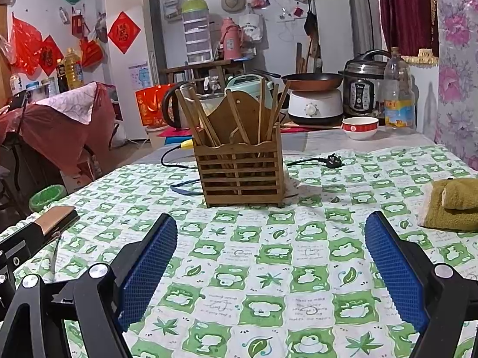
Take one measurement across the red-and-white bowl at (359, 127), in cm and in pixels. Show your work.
Real size ≈ 11.2 cm
Opposite edges: (342, 128), (377, 128)
Apparent size = 377 - 342 = 35 px
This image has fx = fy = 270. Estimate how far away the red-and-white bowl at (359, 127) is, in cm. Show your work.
Distance from the camera = focal length * real size / apparent size = 270 * 11.2 / 35 = 86.4 cm
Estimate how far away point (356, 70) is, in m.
0.990
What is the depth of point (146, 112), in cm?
216.4
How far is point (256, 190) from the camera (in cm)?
46.3
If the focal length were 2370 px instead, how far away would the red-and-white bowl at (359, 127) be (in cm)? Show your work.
Distance from the camera = focal length * real size / apparent size = 2370 * 11.2 / 35 = 758.4 cm
